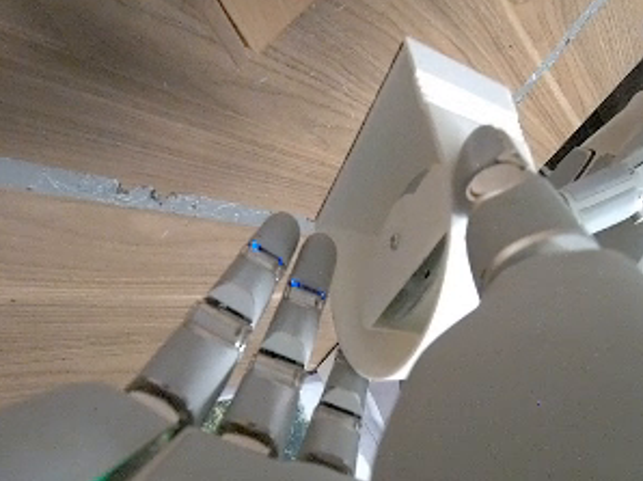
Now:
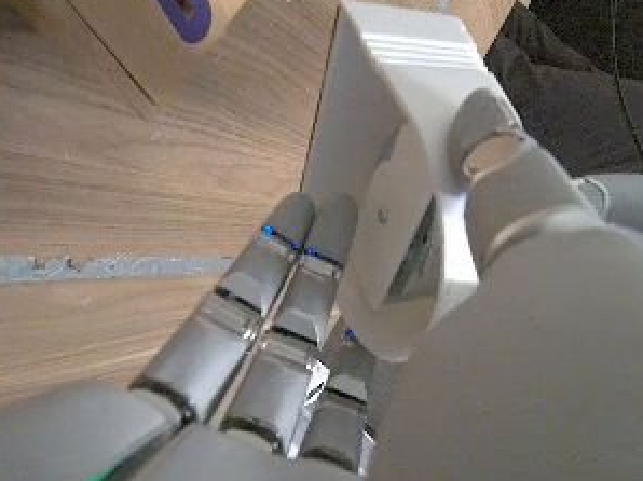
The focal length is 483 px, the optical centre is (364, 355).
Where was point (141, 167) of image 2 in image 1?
[239, 110]
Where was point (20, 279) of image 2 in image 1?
[102, 200]
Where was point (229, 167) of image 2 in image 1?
[331, 127]
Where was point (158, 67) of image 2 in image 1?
[259, 7]
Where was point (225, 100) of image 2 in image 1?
[340, 55]
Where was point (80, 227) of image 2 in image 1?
[169, 160]
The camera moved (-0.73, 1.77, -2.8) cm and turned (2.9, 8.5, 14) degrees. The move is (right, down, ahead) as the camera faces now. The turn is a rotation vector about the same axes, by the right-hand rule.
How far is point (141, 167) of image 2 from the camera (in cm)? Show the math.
Match in image 1: (239, 110)
Lens distortion: small, but non-square pixels can throw off triangulation
Estimated depth ≈ 35.8 cm
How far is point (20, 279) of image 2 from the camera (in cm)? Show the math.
Match in image 1: (102, 200)
Lens distortion: small, but non-square pixels can throw off triangulation
Estimated depth ≈ 32.9 cm
